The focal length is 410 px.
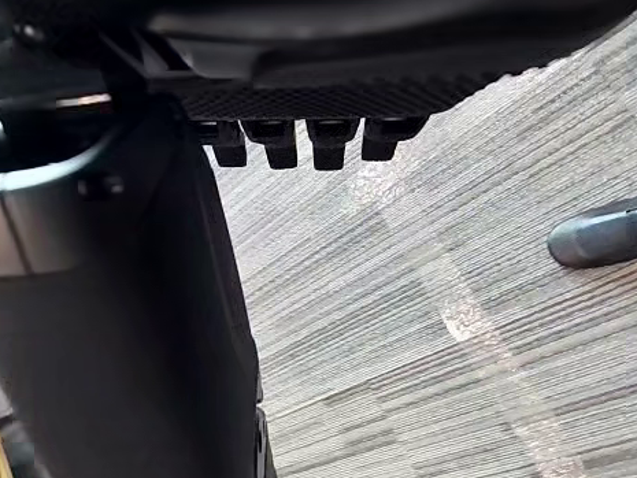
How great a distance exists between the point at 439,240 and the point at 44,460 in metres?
0.602

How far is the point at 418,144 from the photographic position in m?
0.619

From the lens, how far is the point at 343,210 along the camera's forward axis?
0.688m

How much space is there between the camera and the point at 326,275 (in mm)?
713

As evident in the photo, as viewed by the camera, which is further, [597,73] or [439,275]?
[439,275]

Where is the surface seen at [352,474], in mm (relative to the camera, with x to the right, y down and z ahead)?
(58, 404, 721)

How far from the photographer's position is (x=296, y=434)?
30.39 inches

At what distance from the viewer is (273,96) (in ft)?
0.201

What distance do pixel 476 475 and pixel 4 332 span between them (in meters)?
0.715

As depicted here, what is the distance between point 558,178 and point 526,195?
0.129 feet

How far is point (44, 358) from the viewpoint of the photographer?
47mm

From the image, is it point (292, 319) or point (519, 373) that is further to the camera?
point (292, 319)

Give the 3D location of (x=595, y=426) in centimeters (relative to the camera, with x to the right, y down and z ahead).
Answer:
(34.5, 23.4, 54.6)

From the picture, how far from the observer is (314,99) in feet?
0.211

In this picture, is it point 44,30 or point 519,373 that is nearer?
point 44,30

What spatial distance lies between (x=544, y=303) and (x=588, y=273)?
6.2 centimetres

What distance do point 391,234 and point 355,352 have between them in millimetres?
208

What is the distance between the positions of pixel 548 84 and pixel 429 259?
0.893 ft

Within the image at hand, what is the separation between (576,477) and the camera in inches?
22.07

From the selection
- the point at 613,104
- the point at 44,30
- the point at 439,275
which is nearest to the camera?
the point at 44,30

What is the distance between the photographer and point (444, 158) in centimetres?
60.3

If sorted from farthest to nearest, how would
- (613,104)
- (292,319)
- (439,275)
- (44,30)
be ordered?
1. (292,319)
2. (439,275)
3. (613,104)
4. (44,30)

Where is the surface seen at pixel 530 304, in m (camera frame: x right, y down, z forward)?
(0.279, 0.086, 0.569)
